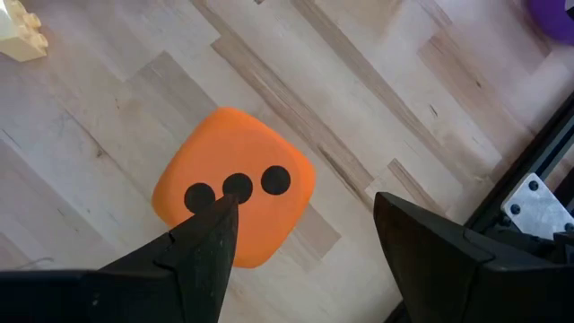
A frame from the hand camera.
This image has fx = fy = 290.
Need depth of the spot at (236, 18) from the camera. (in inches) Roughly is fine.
about 10 inches

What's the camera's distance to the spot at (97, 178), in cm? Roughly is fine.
about 23 centimetres

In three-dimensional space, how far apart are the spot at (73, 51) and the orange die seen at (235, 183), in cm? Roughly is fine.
about 18 centimetres

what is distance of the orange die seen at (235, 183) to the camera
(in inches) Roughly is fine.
about 7 inches

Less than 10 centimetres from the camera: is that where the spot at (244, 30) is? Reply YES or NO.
NO

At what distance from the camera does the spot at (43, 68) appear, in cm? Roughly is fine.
about 22 centimetres

